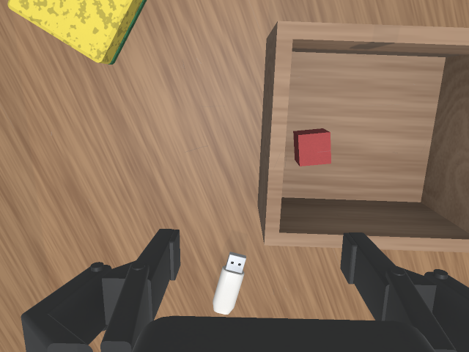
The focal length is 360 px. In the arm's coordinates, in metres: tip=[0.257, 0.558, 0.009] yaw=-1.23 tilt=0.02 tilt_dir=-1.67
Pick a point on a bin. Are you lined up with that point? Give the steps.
Bin: at (376, 136)
Spot straight below the gripper: (253, 200)
Error right in the image ~ 0.078 m
Error up in the image ~ 0.046 m
Image right, in the arm's axes = (cos(yaw), sin(yaw)) = (cos(-1.23), sin(-1.23)) = (0.334, -0.942)
Image up, in the arm's axes = (-sin(yaw), cos(yaw)) = (0.942, 0.334)
Move = error right * image right + error up * image up = 0.078 * (0.334, -0.942) + 0.046 * (0.942, 0.334) = (0.069, -0.058) m
New position = tip + move = (0.257, 0.558) + (0.069, -0.058) = (0.326, 0.500) m
Length of the move = sqrt(0.069**2 + (-0.058)**2) = 0.090 m
Lined up (within 0.02 m)? 0.090 >= 0.02, so no
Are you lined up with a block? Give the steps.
Block: at (312, 147)
Spot straight below the gripper: (253, 200)
Error right in the image ~ 0.033 m
Error up in the image ~ 0.041 m
Image right, in the arm's axes = (cos(yaw), sin(yaw)) = (cos(-1.23), sin(-1.23)) = (0.334, -0.942)
Image up, in the arm's axes = (-sin(yaw), cos(yaw)) = (0.942, 0.334)
Move = error right * image right + error up * image up = 0.033 * (0.334, -0.942) + 0.041 * (0.942, 0.334) = (0.050, -0.017) m
New position = tip + move = (0.257, 0.558) + (0.050, -0.017) = (0.307, 0.541) m
Length of the move = sqrt(0.050**2 + (-0.017)**2) = 0.053 m
Lined up (within 0.02 m)? 0.053 >= 0.02, so no
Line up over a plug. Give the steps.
Plug: at (229, 284)
Spot straight below the gripper: (253, 200)
Error right in the image ~ -0.016 m
Error up in the image ~ -0.058 m
Image right, in the arm's axes = (cos(yaw), sin(yaw)) = (cos(-1.23), sin(-1.23)) = (0.334, -0.942)
Image up, in the arm's axes = (-sin(yaw), cos(yaw)) = (0.942, 0.334)
Move = error right * image right + error up * image up = -0.016 * (0.334, -0.942) + (-0.058) * (0.942, 0.334) = (-0.060, -0.004) m
New position = tip + move = (0.257, 0.558) + (-0.060, -0.004) = (0.197, 0.554) m
Length of the move = sqrt((-0.060)**2 + (-0.004)**2) = 0.060 m
Lined up before moving (within 0.02 m)? 0.060 >= 0.02, so no
